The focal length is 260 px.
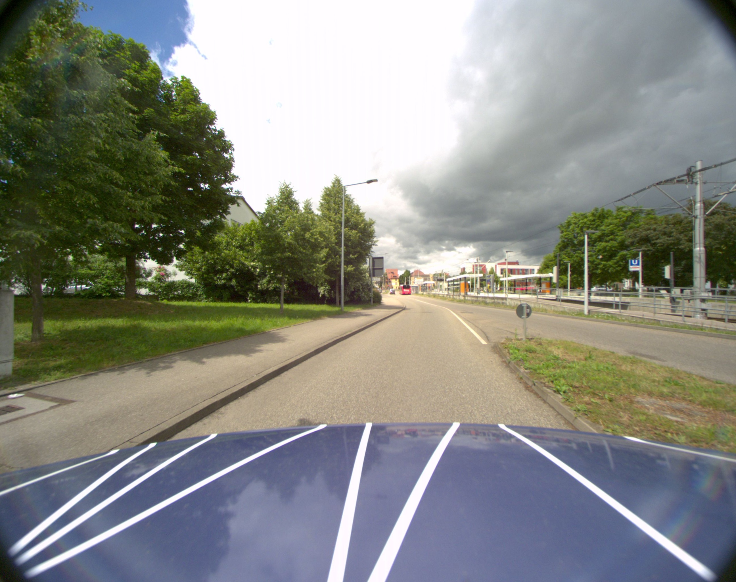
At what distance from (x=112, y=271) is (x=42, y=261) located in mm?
16581

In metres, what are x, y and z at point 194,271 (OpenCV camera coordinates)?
(-14.54, -1.88, 21.41)

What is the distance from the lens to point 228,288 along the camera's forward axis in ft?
70.3

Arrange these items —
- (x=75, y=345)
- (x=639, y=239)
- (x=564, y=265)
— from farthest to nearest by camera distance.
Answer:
(x=564, y=265)
(x=639, y=239)
(x=75, y=345)

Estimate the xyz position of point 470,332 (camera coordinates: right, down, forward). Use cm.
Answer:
(377, 141, 961)

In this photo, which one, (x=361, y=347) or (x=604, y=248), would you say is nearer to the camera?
(x=361, y=347)

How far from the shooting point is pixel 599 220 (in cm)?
3609

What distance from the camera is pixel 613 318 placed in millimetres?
11477

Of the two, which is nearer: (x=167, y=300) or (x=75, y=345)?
(x=75, y=345)

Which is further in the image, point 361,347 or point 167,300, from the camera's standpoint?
point 167,300

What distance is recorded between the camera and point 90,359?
5217 mm

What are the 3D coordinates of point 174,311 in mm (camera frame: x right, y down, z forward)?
(-9174, 815, 12158)

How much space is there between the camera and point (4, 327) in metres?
3.91

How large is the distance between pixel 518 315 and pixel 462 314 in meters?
9.70

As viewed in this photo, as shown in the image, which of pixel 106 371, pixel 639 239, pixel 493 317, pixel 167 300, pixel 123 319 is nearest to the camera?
pixel 106 371

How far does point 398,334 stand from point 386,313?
22.9 feet

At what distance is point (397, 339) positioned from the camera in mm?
8695

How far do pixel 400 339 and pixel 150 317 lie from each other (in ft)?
33.2

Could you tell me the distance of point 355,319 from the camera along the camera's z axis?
13884mm

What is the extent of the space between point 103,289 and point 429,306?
2513cm

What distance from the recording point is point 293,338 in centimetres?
847

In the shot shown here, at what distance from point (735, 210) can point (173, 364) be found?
4079 centimetres

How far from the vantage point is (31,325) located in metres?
5.33
